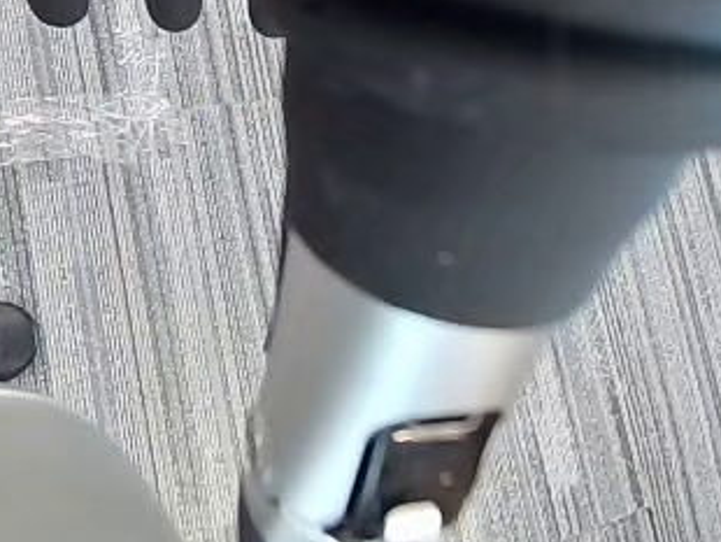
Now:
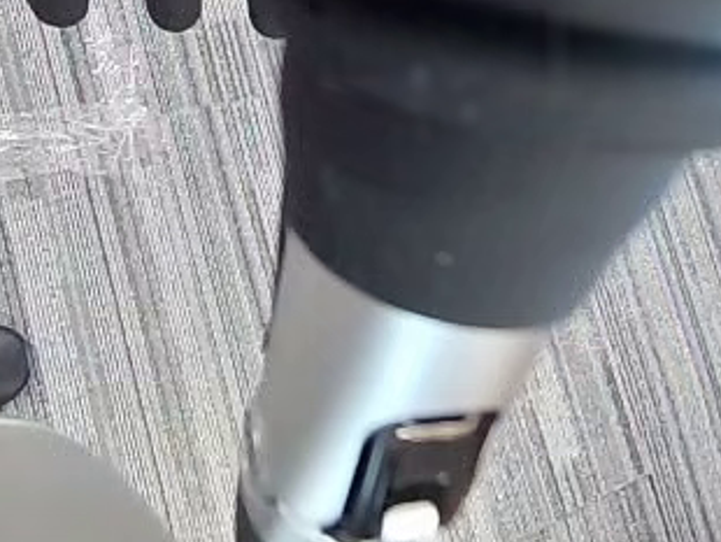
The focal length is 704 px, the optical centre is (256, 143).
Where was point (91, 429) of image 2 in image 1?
[92, 412]
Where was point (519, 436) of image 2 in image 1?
[518, 458]
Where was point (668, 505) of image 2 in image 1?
[666, 541]
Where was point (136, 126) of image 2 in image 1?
[156, 118]
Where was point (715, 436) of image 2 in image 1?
[719, 475]
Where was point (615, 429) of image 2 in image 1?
[616, 459]
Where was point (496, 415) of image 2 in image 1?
on the gripper
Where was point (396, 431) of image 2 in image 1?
on the gripper
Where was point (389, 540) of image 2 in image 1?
on the gripper
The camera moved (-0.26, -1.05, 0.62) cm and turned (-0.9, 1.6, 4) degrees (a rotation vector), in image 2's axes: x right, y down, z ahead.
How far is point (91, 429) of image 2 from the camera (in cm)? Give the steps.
Same point in image 1: (92, 412)
Lens distortion: small
With the camera's turn undone = (92, 412) rotated by (0.9, -1.6, -4) degrees = (91, 413)
Disparity in y = 413 - 429 = -16 px
Pixels from centre = 413 - 143 = 270 px
Depth = (focal length * move down - pixels from centre * move ahead) / disparity = (704 * (-1.05) - 270 * 0.62) / (-16) = (-739.2 - 167.4) / (-16) = -906.6 / (-16) = 56.7 cm
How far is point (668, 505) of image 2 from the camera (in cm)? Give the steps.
Same point in image 1: (666, 541)
Lens distortion: small
With the camera's turn undone = (666, 541) rotated by (0.9, -1.6, -4) degrees = (662, 492)
Disparity in y = 492 - 505 = -13 px
Pixels from centre = 492 - 143 = 349 px
Depth = (focal length * move down - pixels from centre * move ahead) / disparity = (704 * (-1.05) - 349 * 0.62) / (-13) = (-739.2 - 216.38) / (-13) = -955.58 / (-13) = 73.5 cm
